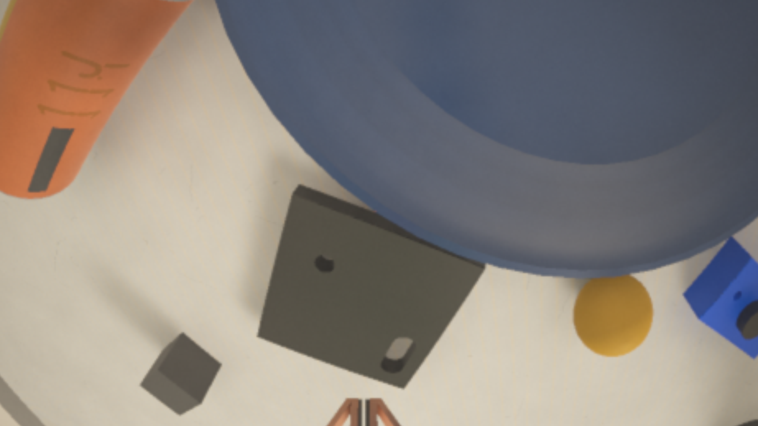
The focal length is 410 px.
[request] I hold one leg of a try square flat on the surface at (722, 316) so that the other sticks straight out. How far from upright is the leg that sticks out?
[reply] About 0°.
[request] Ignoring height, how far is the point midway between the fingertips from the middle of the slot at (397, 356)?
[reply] About 2 in.
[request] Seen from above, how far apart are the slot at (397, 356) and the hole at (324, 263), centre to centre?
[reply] About 3 in.
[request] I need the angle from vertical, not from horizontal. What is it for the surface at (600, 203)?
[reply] About 64°.
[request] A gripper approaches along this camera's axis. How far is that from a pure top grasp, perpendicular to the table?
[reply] About 28°.
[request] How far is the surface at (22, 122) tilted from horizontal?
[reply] About 28°.
